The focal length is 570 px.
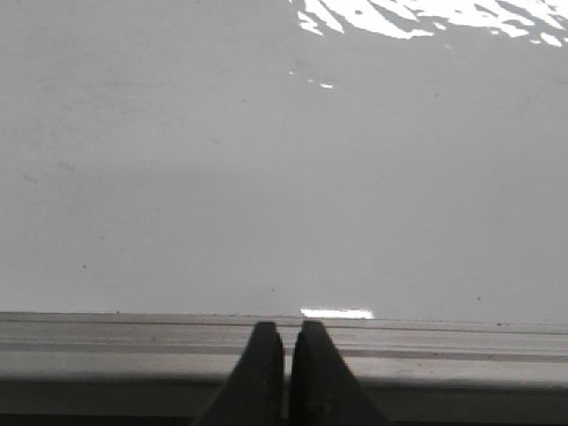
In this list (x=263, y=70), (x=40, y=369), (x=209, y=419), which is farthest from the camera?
(x=263, y=70)

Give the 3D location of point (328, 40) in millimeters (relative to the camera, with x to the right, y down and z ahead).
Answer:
(15, -57, 186)

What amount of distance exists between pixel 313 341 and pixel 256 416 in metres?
0.026

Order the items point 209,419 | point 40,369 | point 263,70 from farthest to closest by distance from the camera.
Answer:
point 263,70, point 40,369, point 209,419

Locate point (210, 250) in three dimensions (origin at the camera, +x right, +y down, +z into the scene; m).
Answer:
(-0.023, 0.012, 0.176)

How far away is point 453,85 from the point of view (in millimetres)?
184

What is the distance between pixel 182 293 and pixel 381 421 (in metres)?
0.106

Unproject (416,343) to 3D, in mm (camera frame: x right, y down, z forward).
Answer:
(40, 39, 172)

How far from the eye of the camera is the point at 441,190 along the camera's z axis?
17.9cm

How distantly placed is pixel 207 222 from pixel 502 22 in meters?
0.118

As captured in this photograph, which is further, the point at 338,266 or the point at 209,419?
the point at 338,266

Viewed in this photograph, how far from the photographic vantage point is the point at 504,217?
0.585ft

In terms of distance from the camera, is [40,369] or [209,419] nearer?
[209,419]

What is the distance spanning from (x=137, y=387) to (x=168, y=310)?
0.077 feet

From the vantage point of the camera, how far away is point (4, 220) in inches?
6.98

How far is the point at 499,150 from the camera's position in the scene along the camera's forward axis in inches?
7.14

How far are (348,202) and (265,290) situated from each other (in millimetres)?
38

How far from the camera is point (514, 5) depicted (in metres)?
0.190

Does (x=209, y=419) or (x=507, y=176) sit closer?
(x=209, y=419)

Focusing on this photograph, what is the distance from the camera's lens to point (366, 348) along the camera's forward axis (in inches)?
6.74

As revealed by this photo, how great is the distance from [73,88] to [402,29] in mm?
109

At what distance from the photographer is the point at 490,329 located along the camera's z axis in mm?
173

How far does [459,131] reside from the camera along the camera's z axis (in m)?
0.182
